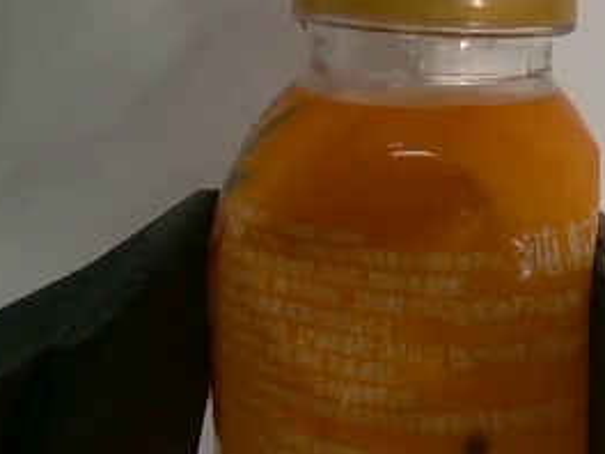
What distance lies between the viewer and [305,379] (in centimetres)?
11.5

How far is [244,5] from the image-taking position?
0.539ft

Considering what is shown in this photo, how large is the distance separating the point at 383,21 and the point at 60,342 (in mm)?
53

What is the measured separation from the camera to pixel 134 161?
7.02 inches

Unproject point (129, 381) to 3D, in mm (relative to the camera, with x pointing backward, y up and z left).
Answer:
(-105, -17, 19)

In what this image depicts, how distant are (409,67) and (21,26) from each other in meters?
0.083

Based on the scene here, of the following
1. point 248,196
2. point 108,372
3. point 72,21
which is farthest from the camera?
point 72,21

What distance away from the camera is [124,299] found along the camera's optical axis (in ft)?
0.338

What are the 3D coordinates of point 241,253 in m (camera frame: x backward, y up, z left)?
(-0.120, -0.003, 0.008)

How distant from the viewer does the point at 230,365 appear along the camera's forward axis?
0.414ft

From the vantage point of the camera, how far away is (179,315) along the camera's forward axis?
123mm

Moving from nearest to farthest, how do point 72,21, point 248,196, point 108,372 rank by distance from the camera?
point 108,372 < point 248,196 < point 72,21

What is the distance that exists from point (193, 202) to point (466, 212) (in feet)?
0.159

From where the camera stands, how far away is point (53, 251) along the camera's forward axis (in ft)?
0.613

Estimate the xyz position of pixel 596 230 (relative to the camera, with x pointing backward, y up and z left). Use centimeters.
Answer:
(-11.8, -0.1, -3.9)

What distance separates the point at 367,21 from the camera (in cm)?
11.2

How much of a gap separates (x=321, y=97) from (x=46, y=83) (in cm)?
7.3

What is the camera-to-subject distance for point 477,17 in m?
0.109

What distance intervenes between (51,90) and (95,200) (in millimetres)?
24

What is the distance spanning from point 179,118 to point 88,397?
8.9 cm

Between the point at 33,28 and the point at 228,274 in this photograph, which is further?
the point at 33,28

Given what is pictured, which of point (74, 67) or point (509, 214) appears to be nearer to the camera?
point (509, 214)

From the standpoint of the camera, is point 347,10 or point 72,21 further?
point 72,21
